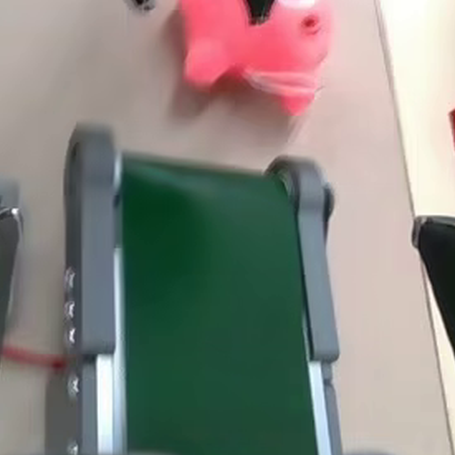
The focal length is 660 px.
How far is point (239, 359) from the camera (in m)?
0.253
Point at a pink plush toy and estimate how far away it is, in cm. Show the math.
Location: (278, 53)
Opposite edges: (179, 10), (328, 49)
Size in the image = sqrt((328 - 179)^2 + (49 - 10)^2) = 154 px
Physical size ≈ 8.5 cm
Distance from the camera = focal length * physical size / size in the image = 660 * 8.5 / 154 = 36.4 cm
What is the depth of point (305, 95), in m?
0.357
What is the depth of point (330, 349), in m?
0.266
